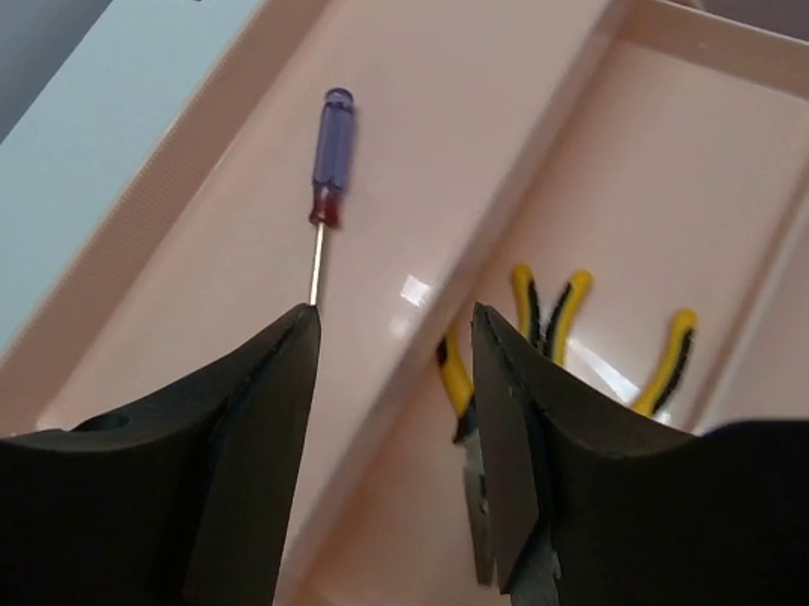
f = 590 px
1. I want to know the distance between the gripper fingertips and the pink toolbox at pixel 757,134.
Roughly 280 millimetres.
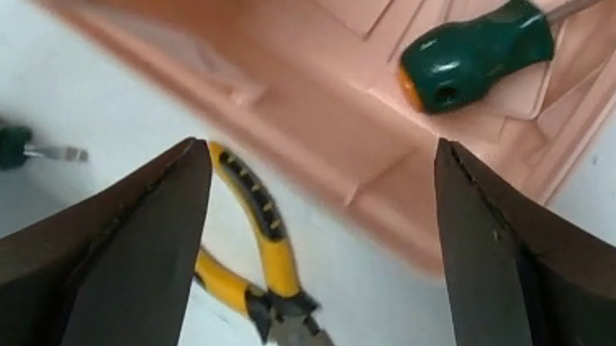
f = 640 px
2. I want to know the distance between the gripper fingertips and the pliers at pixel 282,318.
Roughly 192 millimetres.
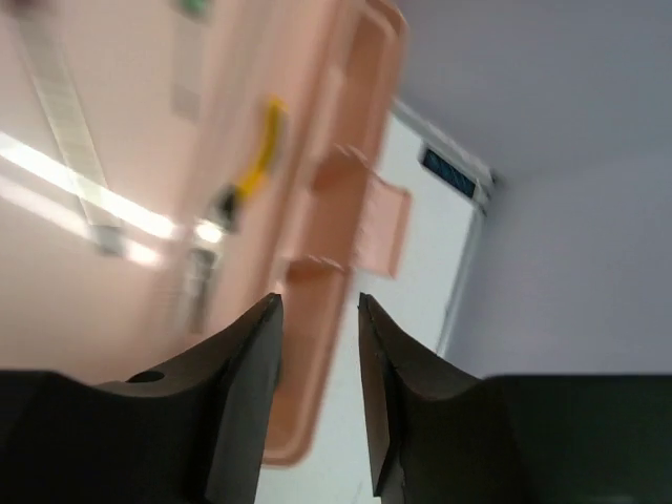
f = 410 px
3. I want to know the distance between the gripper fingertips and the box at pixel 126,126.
Roughly 189 millimetres.
